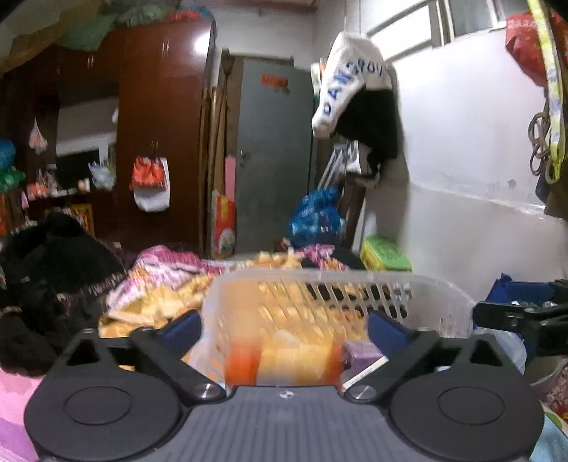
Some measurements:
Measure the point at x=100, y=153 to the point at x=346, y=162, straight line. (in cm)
248.8
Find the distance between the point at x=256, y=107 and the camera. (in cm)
227.2
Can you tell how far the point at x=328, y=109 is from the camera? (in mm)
1023
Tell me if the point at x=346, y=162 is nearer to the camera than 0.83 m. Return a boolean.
False
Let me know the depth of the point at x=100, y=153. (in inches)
85.7
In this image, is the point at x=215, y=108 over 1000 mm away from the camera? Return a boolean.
True
